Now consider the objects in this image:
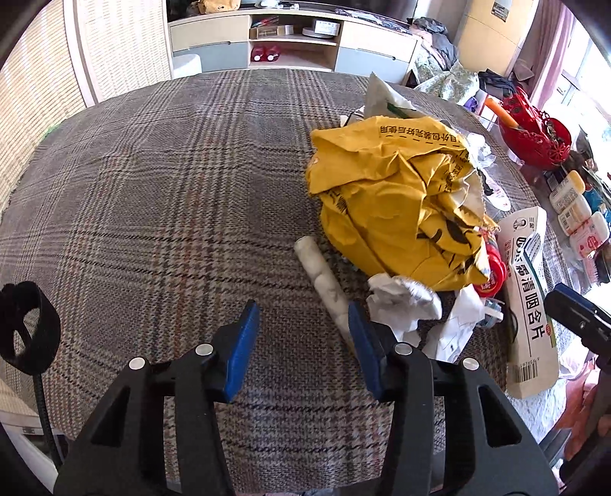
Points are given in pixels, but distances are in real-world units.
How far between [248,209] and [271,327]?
0.088 meters

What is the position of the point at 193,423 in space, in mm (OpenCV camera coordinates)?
(-29, 45, 42)

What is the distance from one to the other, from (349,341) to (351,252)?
0.179 feet

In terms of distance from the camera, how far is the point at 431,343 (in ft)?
0.376

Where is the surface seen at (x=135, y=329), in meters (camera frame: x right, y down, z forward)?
(-0.113, 0.055, 0.118)

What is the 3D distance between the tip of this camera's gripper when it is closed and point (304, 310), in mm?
11

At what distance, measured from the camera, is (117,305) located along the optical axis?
0.123 m

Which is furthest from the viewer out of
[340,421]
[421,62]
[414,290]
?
[421,62]

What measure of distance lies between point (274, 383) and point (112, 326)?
0.119 metres

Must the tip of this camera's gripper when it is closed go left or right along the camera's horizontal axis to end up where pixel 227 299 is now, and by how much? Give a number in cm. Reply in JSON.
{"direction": "left", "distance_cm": 4.9}

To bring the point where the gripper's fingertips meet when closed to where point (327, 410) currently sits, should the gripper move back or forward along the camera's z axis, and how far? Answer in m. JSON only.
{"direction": "back", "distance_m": 0.019}

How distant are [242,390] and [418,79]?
165.1 centimetres

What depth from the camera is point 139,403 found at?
0.043 m

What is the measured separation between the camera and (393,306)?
0.343 ft

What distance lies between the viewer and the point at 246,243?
157mm

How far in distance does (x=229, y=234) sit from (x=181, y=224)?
0.133ft

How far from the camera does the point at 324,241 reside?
0.167m

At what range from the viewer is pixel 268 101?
261mm

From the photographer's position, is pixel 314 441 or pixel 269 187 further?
pixel 269 187

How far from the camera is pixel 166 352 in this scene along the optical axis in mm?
116

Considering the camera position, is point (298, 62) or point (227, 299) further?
point (298, 62)

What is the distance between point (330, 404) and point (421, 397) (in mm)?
82

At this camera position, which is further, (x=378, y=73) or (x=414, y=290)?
(x=378, y=73)

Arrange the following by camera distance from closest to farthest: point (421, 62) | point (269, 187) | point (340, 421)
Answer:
point (340, 421) → point (269, 187) → point (421, 62)

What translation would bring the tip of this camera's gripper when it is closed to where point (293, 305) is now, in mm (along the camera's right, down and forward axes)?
(-7, 2, 11)

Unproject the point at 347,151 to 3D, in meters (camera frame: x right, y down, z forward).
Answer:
(0.019, -0.043, 0.099)

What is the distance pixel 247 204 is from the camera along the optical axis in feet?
0.570
